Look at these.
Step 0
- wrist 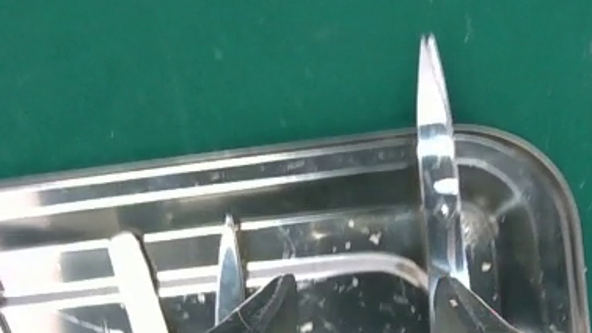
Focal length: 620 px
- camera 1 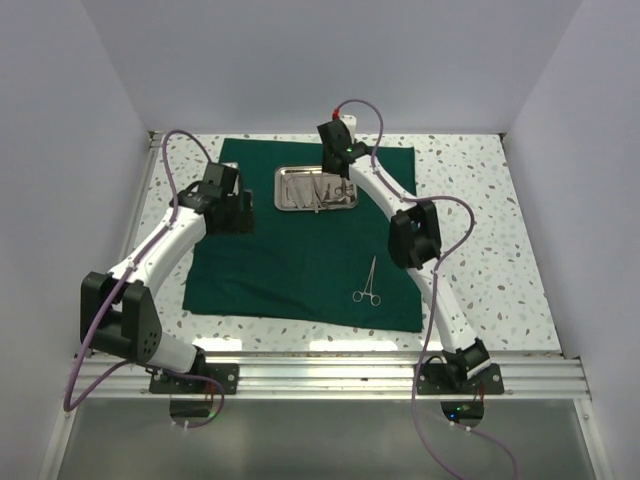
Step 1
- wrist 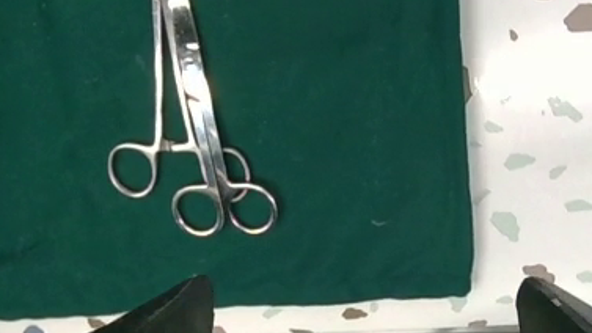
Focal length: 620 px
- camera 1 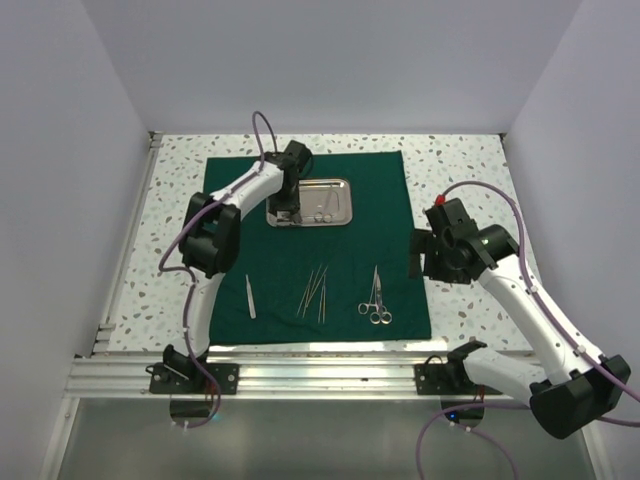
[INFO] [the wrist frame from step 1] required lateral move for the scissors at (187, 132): left
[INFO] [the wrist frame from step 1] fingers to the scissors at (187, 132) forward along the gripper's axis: 5.4 inches
